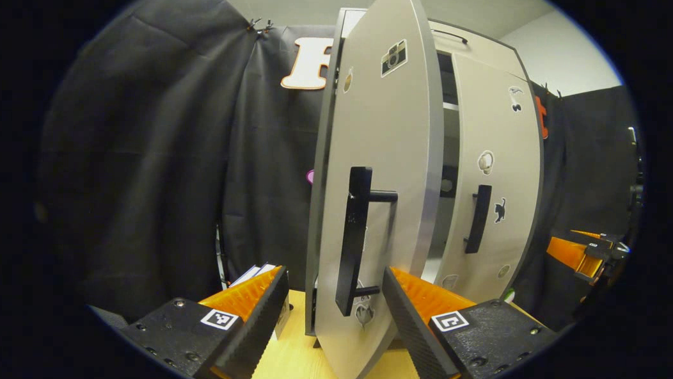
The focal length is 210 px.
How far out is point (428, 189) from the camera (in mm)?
118

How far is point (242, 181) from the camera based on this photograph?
687mm

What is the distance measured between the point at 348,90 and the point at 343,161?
0.130 metres

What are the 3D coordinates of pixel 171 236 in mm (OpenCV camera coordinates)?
(-463, 157, 421)

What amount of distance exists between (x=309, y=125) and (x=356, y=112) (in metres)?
0.485

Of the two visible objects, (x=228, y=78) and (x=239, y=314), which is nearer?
(x=239, y=314)

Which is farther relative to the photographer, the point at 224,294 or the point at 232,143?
the point at 232,143

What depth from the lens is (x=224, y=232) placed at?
0.670 metres

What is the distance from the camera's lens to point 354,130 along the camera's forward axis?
245mm

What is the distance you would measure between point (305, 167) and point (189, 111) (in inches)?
17.73

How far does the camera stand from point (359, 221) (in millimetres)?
138

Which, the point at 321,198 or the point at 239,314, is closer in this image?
the point at 239,314

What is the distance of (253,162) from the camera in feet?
2.331

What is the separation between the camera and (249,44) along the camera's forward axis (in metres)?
0.621

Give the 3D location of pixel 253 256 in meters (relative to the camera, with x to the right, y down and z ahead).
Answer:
(-0.338, 0.311, 0.743)

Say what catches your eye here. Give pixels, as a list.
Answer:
- yellow table (288, 376)

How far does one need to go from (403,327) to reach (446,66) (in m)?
0.584

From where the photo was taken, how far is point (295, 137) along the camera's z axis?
69.9 centimetres
